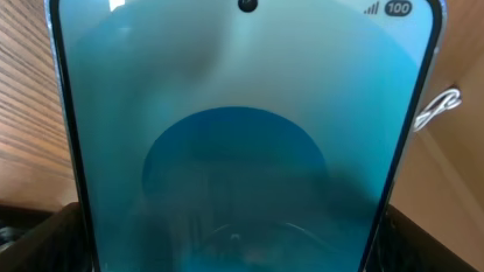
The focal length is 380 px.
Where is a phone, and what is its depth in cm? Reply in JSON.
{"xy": [244, 67], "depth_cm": 7.2}
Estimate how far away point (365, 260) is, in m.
0.091
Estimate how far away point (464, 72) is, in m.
0.728
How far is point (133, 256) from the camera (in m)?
0.092
